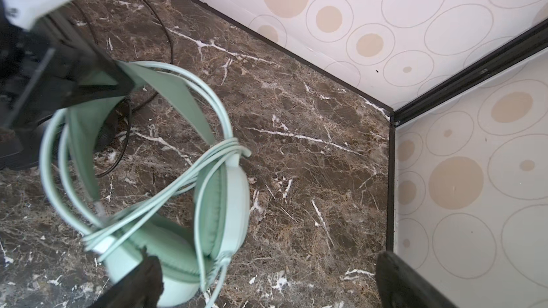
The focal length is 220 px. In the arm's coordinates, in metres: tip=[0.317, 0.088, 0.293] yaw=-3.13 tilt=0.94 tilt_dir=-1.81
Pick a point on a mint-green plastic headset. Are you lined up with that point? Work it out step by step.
Mint-green plastic headset: at (195, 254)
Going straight down, the gripper lands at: (225, 257)
Offset right in the picture ≈ -0.025 m
Offset up in the picture ≈ 0.002 m
Picture right, in the arm's axes = (cos(yaw), sin(yaw)) = (cos(-3.13), sin(-3.13)) = (-1.000, -0.012)
Picture up, in the arm's axes = (-sin(yaw), cos(yaw)) = (0.012, -1.000)
Move = offset right * picture right + offset up * picture up = -0.025 * (-1.000, -0.012) + 0.002 * (0.012, -1.000) = (0.025, -0.002) m
Goal = tip + move = (0.317, 0.088) + (0.025, -0.002) = (0.342, 0.086) m
Length of the move = sqrt(0.025^2 + (-0.002)^2) = 0.025 m
Lined up (within 0.02 m)? 0.025 >= 0.02, so no
